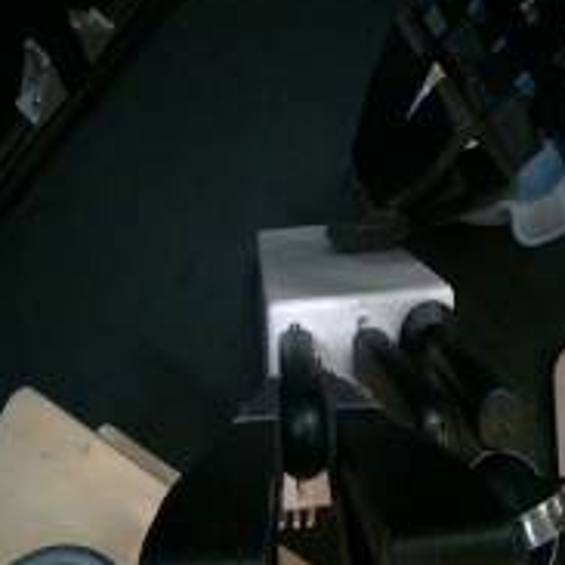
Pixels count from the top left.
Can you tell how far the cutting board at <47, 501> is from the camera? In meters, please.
0.172 meters.
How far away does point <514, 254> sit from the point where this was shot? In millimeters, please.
324 millimeters.
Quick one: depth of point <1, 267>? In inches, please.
12.8 inches.
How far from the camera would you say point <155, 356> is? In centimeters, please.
30.9 centimeters.
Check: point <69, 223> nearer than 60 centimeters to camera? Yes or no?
Yes.
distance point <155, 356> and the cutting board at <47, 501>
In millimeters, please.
139 millimeters.
